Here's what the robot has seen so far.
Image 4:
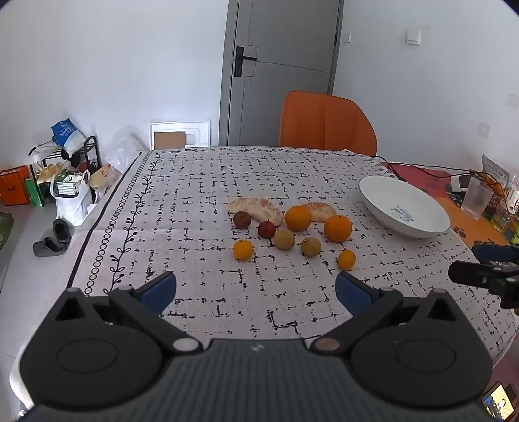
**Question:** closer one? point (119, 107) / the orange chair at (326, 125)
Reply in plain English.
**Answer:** That would be the orange chair at (326, 125).

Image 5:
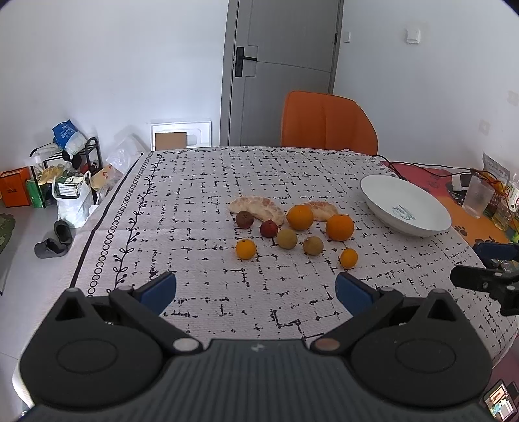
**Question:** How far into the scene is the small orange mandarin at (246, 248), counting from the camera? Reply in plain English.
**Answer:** 29.1 centimeters, roughly.

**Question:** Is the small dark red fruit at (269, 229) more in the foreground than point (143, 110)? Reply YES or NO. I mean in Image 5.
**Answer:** YES

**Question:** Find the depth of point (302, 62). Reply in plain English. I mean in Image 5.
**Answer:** Its depth is about 155.1 centimeters.

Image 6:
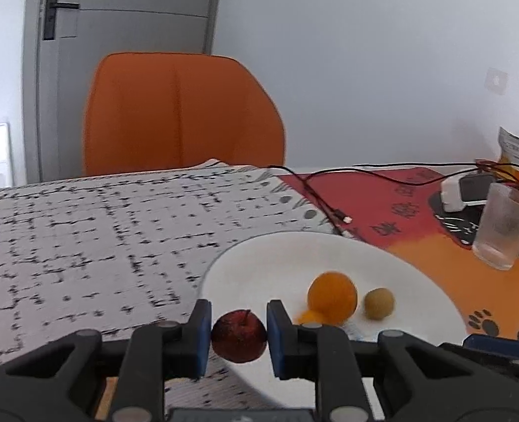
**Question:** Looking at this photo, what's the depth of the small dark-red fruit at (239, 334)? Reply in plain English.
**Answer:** I'd say 12.7 centimeters.

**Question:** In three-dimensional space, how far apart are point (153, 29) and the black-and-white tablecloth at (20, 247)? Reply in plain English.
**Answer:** Around 147.0 centimeters, point to point.

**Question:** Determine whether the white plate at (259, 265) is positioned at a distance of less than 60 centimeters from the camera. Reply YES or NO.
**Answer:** YES

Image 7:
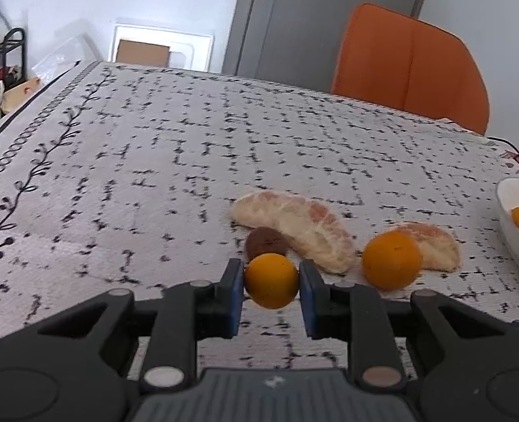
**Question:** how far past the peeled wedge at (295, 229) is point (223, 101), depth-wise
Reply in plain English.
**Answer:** I'd say 17.5 centimeters.

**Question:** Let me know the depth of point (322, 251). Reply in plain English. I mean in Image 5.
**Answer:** Around 32.1 centimeters.

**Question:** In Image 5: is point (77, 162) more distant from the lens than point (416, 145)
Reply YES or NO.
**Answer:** YES

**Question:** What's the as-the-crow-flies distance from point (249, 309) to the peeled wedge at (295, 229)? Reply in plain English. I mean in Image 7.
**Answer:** 6.8 centimeters

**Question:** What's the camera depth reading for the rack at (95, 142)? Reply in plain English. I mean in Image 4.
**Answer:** The rack at (95, 142) sits about 150.3 centimeters away.

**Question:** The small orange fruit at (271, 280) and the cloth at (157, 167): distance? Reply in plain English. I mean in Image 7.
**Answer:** Best guess: 17.5 centimeters.

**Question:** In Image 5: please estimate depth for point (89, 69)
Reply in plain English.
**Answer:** I'd say 121.8 centimeters.

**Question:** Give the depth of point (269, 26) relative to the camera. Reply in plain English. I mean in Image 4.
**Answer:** Looks like 134.7 centimeters.

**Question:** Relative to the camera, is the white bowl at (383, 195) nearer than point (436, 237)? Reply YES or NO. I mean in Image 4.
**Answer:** NO

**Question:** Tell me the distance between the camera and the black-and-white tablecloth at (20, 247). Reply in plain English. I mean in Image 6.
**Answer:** The depth is 29.8 centimeters.

